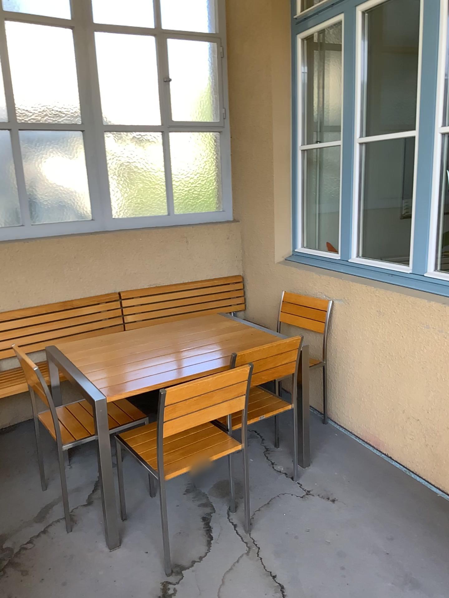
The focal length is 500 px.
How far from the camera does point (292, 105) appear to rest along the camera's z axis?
356 cm

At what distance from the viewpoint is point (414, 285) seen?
2660 millimetres

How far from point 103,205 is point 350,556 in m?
2.86

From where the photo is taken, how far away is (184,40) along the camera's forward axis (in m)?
3.87

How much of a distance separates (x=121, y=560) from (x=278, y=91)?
3.06 m

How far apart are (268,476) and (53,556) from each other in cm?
116

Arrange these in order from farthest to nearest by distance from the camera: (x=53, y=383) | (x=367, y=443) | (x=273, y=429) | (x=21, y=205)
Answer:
(x=21, y=205) > (x=273, y=429) > (x=367, y=443) > (x=53, y=383)

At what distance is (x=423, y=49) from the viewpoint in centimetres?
253

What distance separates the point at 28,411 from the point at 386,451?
2376 mm

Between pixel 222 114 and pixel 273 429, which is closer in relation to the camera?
pixel 273 429

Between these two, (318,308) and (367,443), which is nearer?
(367,443)

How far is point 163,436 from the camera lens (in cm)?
213

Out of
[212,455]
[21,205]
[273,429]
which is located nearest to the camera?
[212,455]

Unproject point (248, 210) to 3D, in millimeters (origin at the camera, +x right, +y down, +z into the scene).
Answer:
(199, -670, 4062)

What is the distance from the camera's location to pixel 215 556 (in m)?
2.19

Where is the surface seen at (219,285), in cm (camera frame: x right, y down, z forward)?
(-3, -6, 419)

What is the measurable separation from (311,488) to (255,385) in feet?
2.03

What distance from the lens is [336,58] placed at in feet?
12.2

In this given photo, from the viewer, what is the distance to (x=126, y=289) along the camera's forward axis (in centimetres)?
388

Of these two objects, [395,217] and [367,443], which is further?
[395,217]

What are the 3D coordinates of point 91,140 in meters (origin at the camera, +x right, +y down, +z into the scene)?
(-0.98, -1.13, 3.70)

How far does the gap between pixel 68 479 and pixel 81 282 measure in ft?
4.69

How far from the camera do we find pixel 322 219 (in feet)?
13.3
